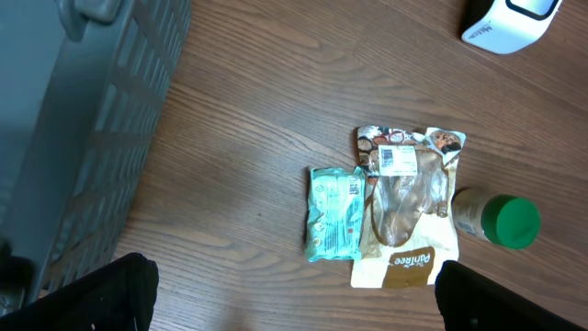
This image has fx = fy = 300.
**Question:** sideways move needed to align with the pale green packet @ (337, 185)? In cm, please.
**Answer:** 5.4 centimetres to the right.

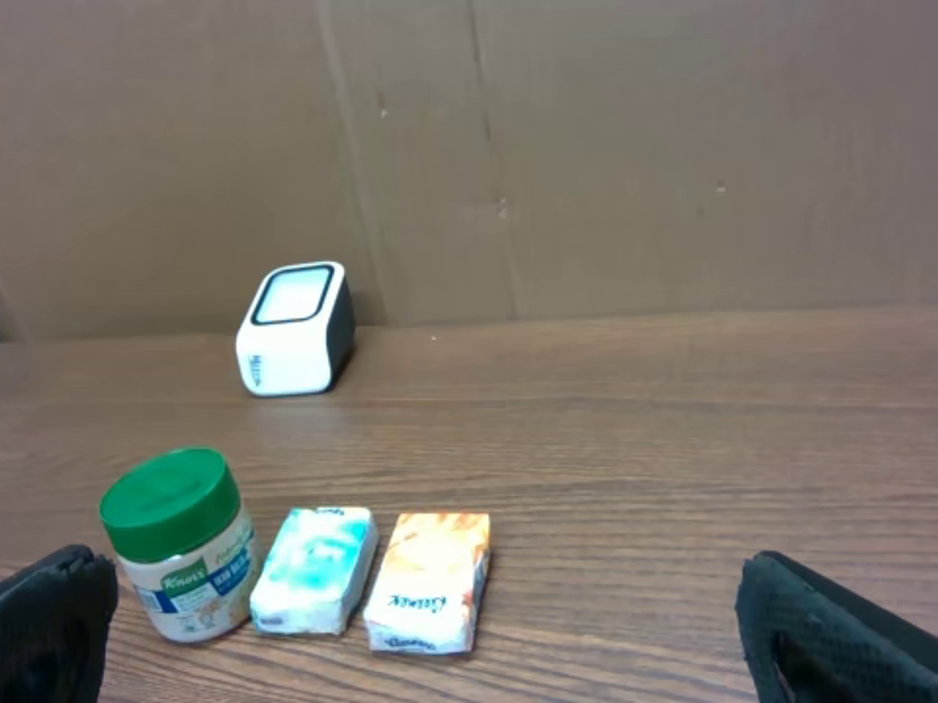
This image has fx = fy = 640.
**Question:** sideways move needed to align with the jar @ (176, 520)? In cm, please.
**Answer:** 12.8 centimetres to the left.

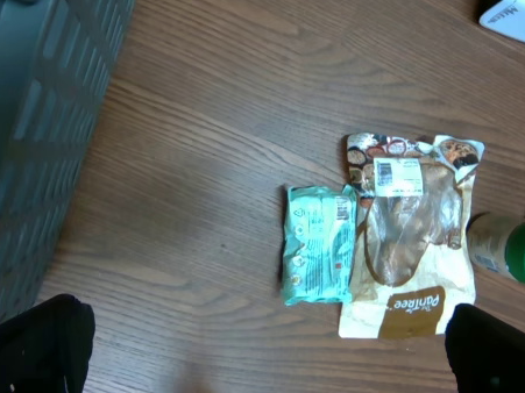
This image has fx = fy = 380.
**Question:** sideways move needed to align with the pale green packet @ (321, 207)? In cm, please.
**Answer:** 5.4 centimetres to the right.

